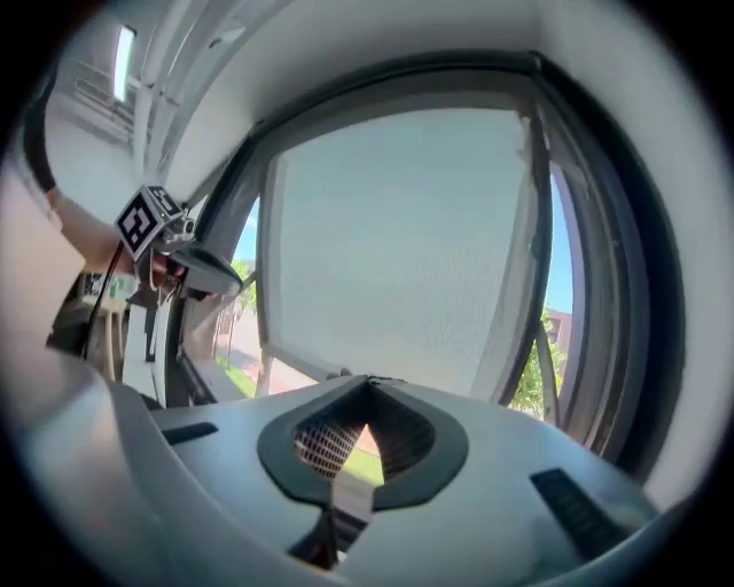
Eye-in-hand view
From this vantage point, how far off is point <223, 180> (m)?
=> 0.409 m.
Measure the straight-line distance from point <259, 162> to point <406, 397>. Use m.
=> 0.771 m.
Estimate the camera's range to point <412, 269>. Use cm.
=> 37.4 cm.
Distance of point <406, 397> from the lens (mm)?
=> 79 mm.
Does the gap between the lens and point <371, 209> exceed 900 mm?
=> No.
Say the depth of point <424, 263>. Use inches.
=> 14.2 in.
